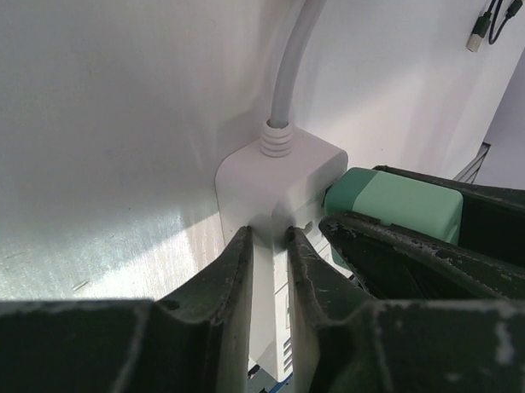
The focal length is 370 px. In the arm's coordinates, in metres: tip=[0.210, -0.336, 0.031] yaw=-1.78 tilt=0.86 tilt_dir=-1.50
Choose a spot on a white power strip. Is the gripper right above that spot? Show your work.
White power strip: pixel (271, 187)
Going straight down, the gripper lands at: (231, 208)
Gap right in the picture ≈ -0.001 m
Gap up in the picture ≈ 0.025 m
Picture right, in the arm's axes = (cos(yaw), sin(yaw)) = (cos(-1.78), sin(-1.78)) = (-0.208, -0.978)
Picture up, in the arm's axes = (-sin(yaw), cos(yaw)) = (0.978, -0.208)
Move = gap right · picture right + gap up · picture up = -0.001 · (-0.208, -0.978) + 0.025 · (0.978, -0.208) = (0.025, -0.004) m
Goal = tip + move = (0.210, -0.336) + (0.025, -0.004) = (0.235, -0.340) m
Length of the move = √(0.025² + (-0.004)²) = 0.025 m
Lined up (within 0.02 m)? 0.025 ≥ 0.02, so no
